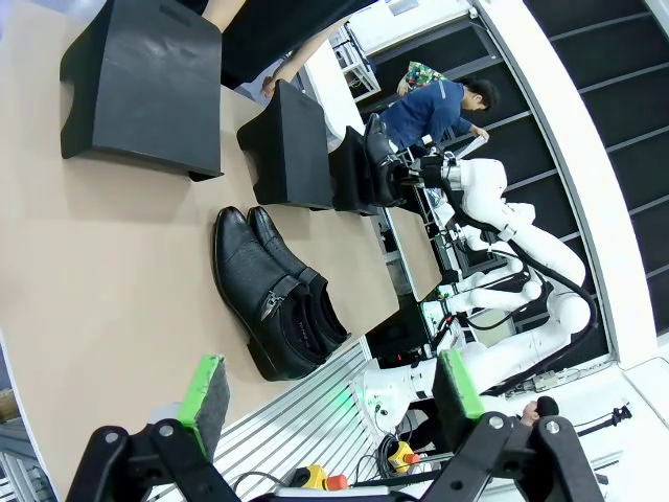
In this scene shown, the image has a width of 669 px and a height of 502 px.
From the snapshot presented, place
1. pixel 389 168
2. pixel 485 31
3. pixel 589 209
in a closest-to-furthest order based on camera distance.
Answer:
1. pixel 389 168
2. pixel 589 209
3. pixel 485 31

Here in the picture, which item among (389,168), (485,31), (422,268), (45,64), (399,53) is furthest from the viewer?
(399,53)

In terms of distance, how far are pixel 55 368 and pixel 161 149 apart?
26.8cm

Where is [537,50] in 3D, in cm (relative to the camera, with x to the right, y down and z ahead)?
(277.1, -280.3, 410.1)

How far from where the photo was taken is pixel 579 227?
13.941ft

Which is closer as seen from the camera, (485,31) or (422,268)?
(422,268)

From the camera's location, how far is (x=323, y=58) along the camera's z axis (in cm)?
168.6

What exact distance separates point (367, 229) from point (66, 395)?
1.063 meters

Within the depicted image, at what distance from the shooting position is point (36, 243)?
0.284m

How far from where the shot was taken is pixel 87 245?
342 millimetres

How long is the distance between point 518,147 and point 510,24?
181.6 cm

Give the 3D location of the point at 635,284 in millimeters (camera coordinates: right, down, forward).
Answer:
(3850, 360, 3760)

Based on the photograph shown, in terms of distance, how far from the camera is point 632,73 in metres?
3.505

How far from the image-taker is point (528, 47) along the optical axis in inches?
163.34

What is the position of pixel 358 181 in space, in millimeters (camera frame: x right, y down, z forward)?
(67, -212, 1053)

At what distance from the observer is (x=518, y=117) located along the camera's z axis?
4.537 m

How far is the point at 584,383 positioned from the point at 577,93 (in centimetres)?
373.8

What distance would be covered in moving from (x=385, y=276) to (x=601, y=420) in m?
0.814

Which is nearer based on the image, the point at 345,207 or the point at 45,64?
the point at 45,64

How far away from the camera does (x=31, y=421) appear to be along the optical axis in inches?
8.86

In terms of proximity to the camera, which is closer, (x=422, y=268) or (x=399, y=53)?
(x=422, y=268)

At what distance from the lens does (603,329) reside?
13.256 feet

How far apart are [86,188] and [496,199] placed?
907 millimetres
